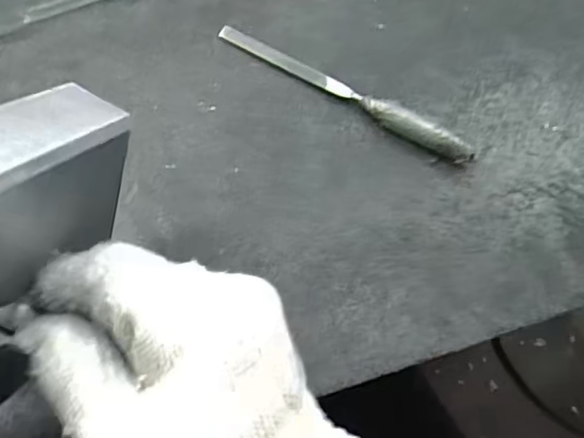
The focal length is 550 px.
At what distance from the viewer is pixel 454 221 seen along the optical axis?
0.344 meters

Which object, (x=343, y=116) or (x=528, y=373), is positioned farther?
(x=528, y=373)

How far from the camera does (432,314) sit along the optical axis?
32.6 cm

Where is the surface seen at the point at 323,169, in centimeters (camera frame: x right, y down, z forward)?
(1.9, -3.1, 34.4)

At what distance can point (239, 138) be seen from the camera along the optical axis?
1.138ft

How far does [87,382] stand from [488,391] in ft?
3.387

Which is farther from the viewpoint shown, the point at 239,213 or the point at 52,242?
the point at 239,213

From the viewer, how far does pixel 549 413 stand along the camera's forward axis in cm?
112.5

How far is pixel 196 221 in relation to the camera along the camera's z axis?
32.8 cm

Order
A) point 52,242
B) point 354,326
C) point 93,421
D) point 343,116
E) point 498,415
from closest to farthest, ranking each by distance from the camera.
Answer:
point 93,421
point 52,242
point 354,326
point 343,116
point 498,415

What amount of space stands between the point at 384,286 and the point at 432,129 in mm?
100

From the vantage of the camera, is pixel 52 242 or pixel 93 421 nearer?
pixel 93 421

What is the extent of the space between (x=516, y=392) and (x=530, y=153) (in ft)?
2.919

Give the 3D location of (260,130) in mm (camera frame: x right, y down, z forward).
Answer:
(-20, -56, 349)

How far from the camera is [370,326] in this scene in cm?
32.0

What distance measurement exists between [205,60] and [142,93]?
0.047 m

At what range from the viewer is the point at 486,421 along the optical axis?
1.065 meters

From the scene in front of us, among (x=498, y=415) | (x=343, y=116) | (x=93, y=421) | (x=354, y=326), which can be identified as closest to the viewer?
(x=93, y=421)

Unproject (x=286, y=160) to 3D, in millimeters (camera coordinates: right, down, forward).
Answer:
(-4, -37, 345)

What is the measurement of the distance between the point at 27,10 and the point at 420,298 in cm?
31.3

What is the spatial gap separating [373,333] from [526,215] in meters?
0.122

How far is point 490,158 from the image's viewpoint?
358 mm

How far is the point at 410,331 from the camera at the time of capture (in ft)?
1.058
